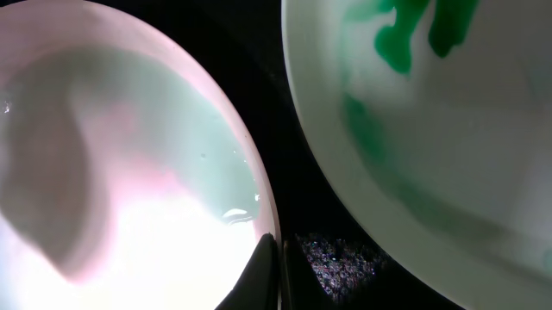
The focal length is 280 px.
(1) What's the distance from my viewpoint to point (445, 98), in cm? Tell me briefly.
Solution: Point (445, 98) lies at roughly 8.5 centimetres from the camera.
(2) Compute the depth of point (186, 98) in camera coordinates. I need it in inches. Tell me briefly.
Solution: Point (186, 98) is at a depth of 4.1 inches.
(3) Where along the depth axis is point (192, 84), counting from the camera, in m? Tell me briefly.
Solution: Along the camera's viewing axis, point (192, 84) is 0.103 metres out.
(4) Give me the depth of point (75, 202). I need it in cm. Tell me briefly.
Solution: Point (75, 202) is at a depth of 12.2 centimetres.
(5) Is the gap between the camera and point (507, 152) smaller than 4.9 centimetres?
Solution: No
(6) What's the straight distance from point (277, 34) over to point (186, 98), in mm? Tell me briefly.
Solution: The distance of point (277, 34) from point (186, 98) is about 41 millimetres.
